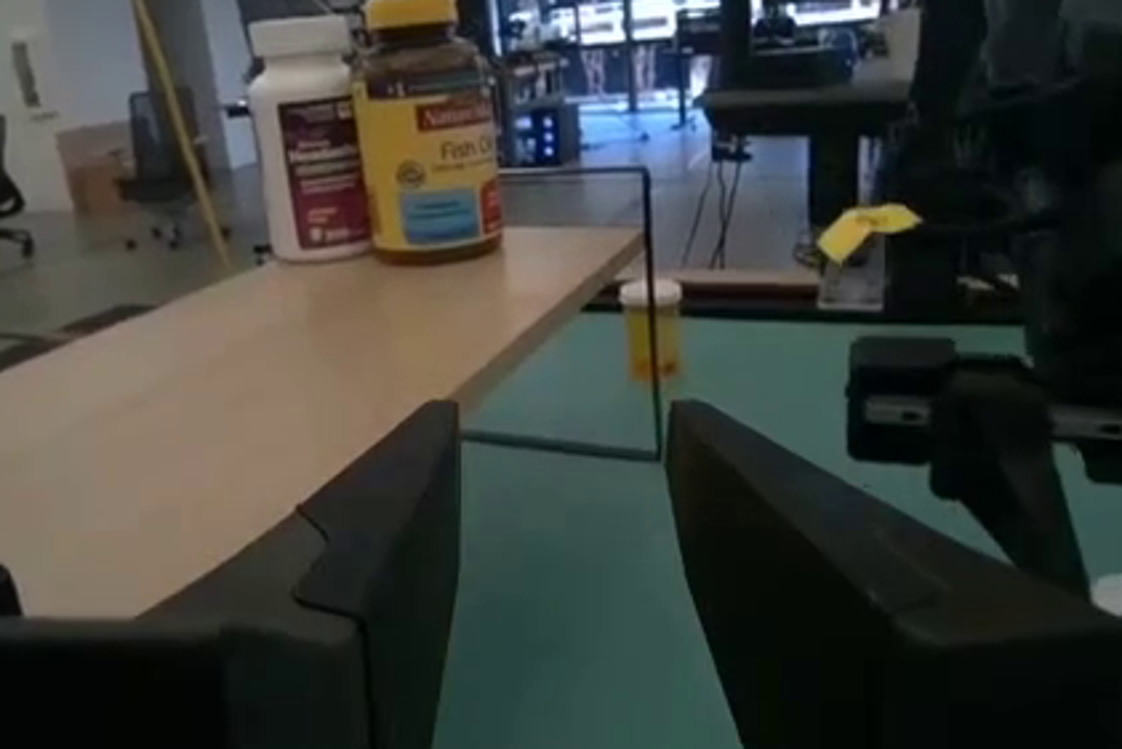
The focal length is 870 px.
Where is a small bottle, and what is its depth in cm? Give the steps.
Location: (422, 73)
Edges: (362, 135), (494, 118)
Apparent size = √((494 − 362)² + (135 − 118)²) = 133 px
Physical size ≈ 6.9 cm
Depth = focal length × physical size / apparent size = 870 × 6.9 / 133 = 45.1 cm
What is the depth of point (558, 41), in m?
4.46
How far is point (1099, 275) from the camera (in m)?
0.26
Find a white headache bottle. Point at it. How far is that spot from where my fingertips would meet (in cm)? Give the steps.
Where the fingertips would meet: pixel (567, 444), depth ≈ 11.0 cm
White headache bottle: pixel (299, 89), depth ≈ 45.3 cm
Forward = object depth − fingertip depth = 45.3 − 11.0 = 34.3 cm
Right of the fingertips ≈ -10.9 cm
Down from the fingertips ≈ -12.6 cm
Total distance = √(forward² + right² + down²) = √(34.3² + (-10.9)² + (-12.6)²) = 38.1 cm
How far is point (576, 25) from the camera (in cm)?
445.6
